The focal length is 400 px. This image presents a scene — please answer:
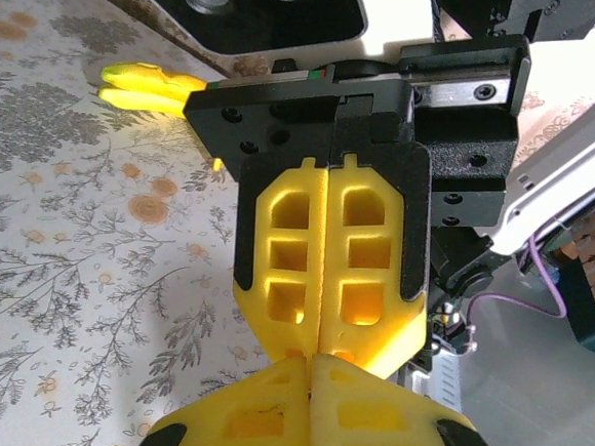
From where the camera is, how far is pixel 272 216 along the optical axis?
0.11 metres

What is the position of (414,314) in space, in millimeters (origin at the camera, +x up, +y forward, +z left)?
(-21, 93, -28)

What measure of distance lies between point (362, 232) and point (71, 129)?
443 millimetres

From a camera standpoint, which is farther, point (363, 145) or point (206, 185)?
point (206, 185)

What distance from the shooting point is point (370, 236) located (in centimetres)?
9.9

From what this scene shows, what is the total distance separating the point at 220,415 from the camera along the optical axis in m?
0.07

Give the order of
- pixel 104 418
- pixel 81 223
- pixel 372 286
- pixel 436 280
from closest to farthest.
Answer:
pixel 372 286 → pixel 104 418 → pixel 81 223 → pixel 436 280

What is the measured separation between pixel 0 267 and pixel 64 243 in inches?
1.96

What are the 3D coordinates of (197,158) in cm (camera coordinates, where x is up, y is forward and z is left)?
(8.2, 51.0, 12.6)

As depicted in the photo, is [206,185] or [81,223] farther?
[206,185]

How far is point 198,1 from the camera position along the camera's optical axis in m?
0.08

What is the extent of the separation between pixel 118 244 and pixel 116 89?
21.3 cm

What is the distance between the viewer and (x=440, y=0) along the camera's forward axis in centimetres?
19.4

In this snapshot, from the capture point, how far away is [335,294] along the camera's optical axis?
0.10 meters

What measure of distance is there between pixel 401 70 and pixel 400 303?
68 millimetres

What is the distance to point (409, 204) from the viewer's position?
0.10 m

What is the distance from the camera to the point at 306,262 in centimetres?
10.6

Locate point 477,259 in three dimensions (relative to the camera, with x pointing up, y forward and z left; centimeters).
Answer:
(-3.8, 40.2, -18.4)

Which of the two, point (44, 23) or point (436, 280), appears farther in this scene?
point (44, 23)

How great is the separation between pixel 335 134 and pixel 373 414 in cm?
6.9

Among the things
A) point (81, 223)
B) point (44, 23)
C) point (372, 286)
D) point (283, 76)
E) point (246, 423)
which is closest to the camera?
point (246, 423)

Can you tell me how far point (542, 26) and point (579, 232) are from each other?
699 mm

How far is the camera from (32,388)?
271 millimetres
